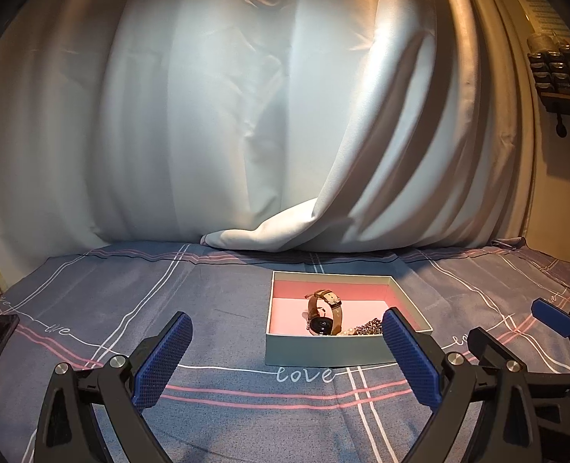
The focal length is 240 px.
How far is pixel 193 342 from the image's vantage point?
25.0 centimetres

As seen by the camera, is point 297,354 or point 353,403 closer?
point 353,403

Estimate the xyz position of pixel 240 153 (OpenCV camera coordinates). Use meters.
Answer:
(-0.095, -0.165, 0.476)

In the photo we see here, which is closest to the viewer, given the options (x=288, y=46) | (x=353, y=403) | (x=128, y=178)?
(x=353, y=403)

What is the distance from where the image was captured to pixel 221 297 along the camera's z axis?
14.00 inches

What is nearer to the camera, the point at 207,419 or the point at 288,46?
the point at 207,419

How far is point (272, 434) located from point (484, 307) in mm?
402

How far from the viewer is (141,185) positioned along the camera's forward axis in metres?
0.443

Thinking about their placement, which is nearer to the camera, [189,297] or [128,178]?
[189,297]

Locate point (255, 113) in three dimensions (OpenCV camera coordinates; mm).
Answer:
(-60, -242, 439)

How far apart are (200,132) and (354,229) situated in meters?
0.351

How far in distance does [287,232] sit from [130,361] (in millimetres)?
362

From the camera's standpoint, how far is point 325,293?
0.937 ft

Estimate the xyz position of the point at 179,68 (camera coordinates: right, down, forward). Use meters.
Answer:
(-0.191, -0.298, 0.322)

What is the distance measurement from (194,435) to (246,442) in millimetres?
45

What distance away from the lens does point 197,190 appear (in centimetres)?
47.5

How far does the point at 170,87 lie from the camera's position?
33.7cm

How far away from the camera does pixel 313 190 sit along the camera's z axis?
0.454m

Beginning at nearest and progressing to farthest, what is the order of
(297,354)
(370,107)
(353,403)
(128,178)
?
(353,403), (297,354), (370,107), (128,178)

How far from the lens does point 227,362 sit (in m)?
0.223

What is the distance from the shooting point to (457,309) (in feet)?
1.001

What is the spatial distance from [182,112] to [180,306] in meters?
0.341

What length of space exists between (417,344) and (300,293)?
299 millimetres
